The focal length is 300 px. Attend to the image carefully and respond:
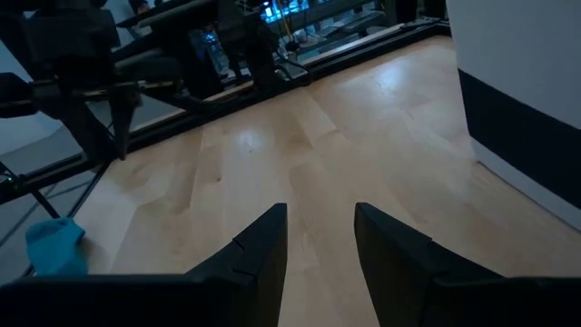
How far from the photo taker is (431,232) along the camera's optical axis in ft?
0.76

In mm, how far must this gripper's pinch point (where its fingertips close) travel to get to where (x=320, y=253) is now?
151

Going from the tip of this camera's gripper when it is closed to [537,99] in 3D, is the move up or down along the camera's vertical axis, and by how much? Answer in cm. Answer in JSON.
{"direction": "up", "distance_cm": 5.6}

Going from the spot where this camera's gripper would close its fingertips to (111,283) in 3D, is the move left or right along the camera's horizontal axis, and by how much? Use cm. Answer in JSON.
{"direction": "left", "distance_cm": 3.2}

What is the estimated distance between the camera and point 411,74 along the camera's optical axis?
49.3 centimetres

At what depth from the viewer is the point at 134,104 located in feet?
1.06

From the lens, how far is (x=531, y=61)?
0.16 meters

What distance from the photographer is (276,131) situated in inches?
18.51

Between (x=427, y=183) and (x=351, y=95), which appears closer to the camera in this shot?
(x=427, y=183)

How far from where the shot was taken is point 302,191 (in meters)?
0.33

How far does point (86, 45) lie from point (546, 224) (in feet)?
1.39

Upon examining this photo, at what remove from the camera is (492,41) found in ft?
0.60

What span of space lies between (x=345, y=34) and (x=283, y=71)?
207.2cm

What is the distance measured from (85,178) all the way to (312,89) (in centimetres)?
47.4

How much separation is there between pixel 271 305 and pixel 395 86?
459 mm

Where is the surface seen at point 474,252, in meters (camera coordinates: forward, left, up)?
(0.206, -0.129, -0.063)

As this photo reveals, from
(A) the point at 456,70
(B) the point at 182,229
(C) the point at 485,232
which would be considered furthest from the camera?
(A) the point at 456,70

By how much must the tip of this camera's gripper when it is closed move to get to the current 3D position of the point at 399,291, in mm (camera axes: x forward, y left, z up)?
(-39, -15, -12)

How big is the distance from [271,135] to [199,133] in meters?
0.18

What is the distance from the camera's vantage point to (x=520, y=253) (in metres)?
0.20

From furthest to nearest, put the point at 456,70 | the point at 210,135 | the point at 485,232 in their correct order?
the point at 210,135 > the point at 456,70 > the point at 485,232

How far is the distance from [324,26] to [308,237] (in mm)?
2536

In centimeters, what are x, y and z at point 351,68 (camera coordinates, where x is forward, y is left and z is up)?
(60.6, -12.3, 19.6)

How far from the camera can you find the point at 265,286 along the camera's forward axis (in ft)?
0.21

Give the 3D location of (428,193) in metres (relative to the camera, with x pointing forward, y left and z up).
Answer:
(0.266, -0.123, -0.026)

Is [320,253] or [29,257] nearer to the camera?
[320,253]

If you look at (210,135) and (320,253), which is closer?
(320,253)
